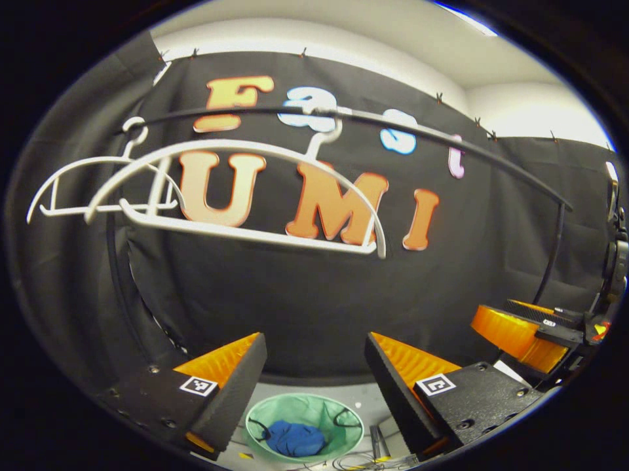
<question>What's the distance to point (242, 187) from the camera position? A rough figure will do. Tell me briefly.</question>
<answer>From the lens, point (242, 187) is about 672 mm away.</answer>
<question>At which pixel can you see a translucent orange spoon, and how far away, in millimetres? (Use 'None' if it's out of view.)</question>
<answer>None</answer>
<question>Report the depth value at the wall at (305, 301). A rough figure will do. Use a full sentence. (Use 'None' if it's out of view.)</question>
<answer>In this image, the depth of the wall at (305, 301) is roughly 821 mm.</answer>
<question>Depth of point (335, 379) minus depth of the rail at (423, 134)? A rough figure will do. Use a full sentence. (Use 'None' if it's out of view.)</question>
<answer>The difference in camera distance, point (335, 379) minus the rail at (423, 134), is 766 mm.</answer>
